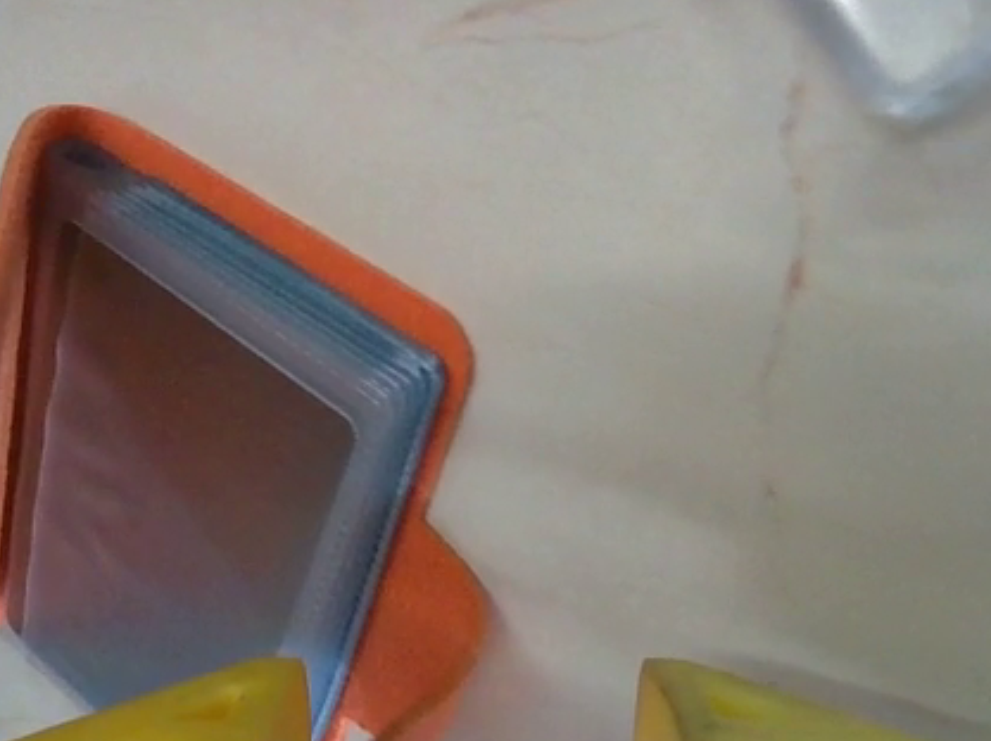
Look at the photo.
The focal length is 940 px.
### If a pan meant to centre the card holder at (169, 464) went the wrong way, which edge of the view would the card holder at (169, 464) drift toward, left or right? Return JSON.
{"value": "left"}

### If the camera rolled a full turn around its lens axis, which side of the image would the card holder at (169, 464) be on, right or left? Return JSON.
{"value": "left"}

